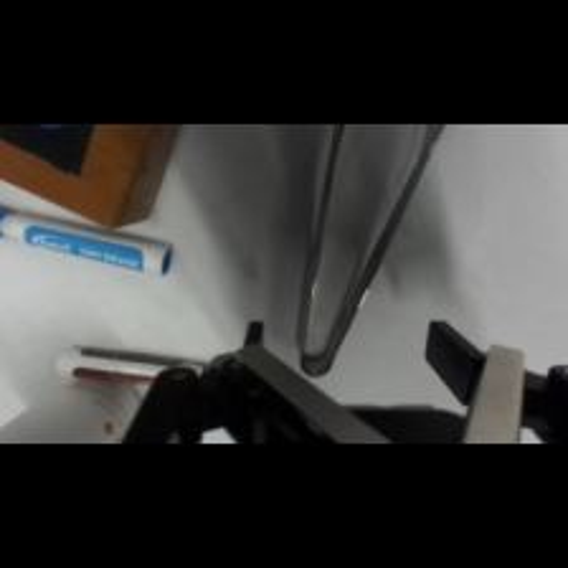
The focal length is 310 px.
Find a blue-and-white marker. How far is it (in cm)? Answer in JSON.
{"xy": [120, 252], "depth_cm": 17.8}
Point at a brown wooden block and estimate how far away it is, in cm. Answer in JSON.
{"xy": [122, 171], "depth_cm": 14.5}
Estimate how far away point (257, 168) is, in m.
0.179
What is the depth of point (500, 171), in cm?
17.8
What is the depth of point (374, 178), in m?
0.180
